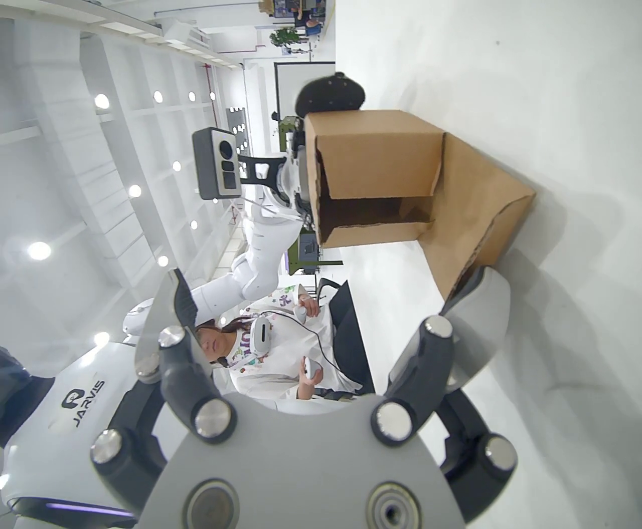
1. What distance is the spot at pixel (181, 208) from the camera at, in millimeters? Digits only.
5485
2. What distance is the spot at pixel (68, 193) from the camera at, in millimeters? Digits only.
3574
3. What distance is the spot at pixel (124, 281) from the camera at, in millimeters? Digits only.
4308
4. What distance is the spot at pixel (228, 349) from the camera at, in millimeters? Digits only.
967
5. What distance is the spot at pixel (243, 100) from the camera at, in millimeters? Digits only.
6323
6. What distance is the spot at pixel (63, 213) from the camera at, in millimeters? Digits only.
3463
